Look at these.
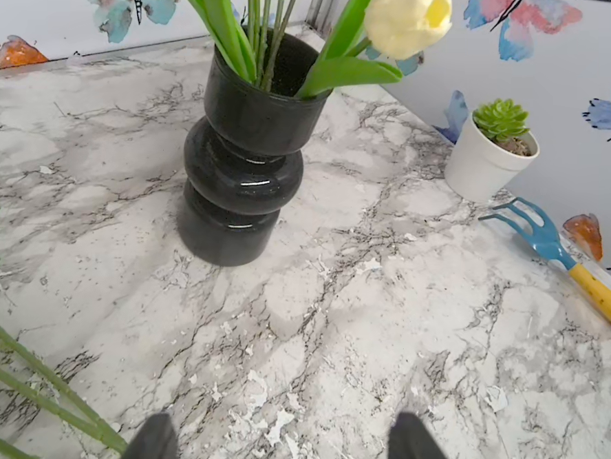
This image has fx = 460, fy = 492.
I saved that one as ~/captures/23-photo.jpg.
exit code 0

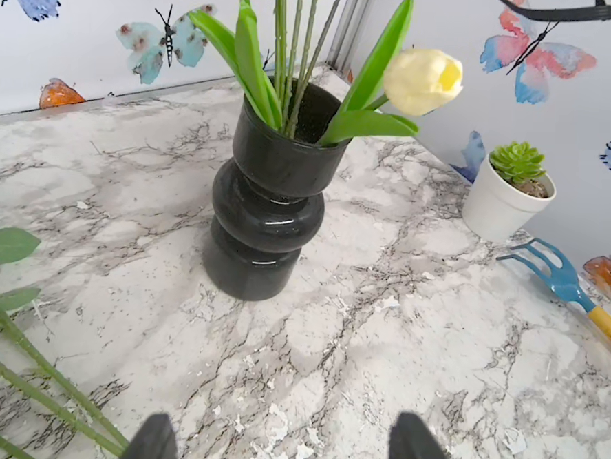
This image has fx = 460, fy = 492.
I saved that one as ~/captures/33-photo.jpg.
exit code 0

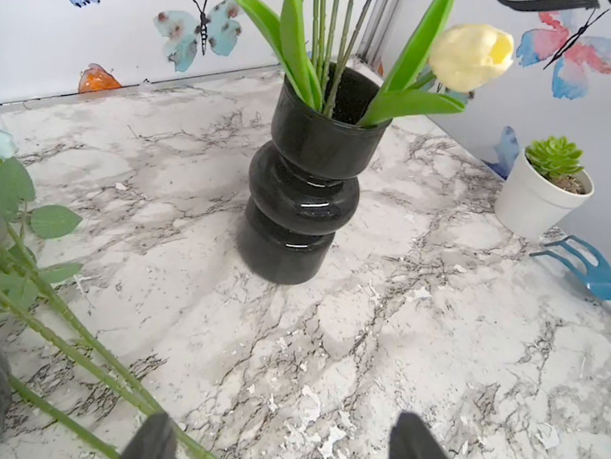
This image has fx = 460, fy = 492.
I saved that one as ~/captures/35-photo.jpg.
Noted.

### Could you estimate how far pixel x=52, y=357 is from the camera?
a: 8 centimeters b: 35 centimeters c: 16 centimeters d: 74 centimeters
b: 35 centimeters

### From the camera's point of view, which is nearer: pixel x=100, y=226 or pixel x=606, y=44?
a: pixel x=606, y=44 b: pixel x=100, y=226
b: pixel x=100, y=226

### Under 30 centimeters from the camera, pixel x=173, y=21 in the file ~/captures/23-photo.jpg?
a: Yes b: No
b: No

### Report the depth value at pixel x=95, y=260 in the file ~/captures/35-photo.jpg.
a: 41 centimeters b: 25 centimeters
a: 41 centimeters

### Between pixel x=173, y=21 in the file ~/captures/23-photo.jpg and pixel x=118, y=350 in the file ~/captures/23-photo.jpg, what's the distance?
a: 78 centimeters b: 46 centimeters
b: 46 centimeters

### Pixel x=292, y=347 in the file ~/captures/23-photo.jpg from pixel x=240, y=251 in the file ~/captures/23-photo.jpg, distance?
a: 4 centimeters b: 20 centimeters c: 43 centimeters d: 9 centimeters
d: 9 centimeters

